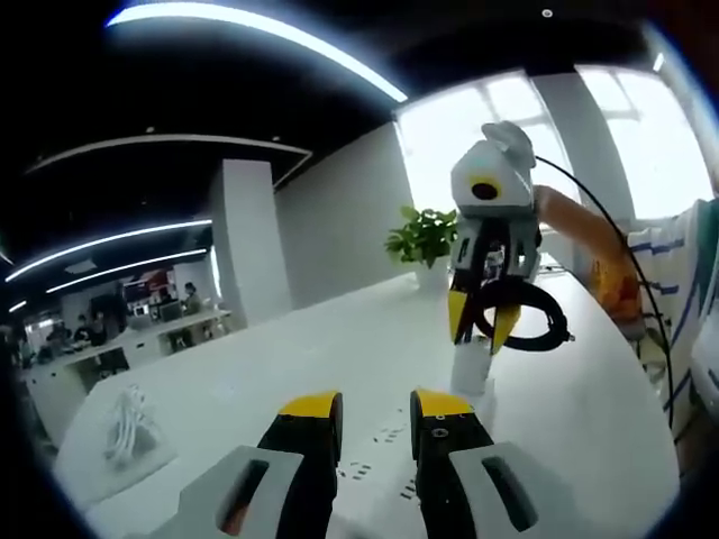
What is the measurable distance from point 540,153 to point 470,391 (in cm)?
225.0

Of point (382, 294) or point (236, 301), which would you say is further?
point (236, 301)

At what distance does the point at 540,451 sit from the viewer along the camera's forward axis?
12.0 cm

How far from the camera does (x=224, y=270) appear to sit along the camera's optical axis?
7.952 feet

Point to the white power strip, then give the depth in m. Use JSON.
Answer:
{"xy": [388, 455], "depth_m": 0.169}

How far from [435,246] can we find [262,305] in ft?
7.17

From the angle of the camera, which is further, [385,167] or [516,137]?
[385,167]

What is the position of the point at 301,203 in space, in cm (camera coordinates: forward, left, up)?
(328.2, 101.4, 115.5)

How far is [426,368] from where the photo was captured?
0.31 m

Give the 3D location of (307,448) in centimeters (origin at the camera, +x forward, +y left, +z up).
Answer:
(6.1, 2.0, -5.3)

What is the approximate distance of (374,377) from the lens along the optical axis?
1.043 feet

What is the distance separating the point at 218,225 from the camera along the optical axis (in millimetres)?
2366

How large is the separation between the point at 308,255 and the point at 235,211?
1306 mm

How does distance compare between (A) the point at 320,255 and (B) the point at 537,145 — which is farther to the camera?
(A) the point at 320,255

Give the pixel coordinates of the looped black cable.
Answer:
(529, 320)

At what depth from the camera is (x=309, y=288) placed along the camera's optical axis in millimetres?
3484

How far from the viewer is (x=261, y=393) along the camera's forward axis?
0.31m

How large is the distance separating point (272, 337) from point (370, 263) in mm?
2188

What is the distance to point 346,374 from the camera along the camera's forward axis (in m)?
0.35
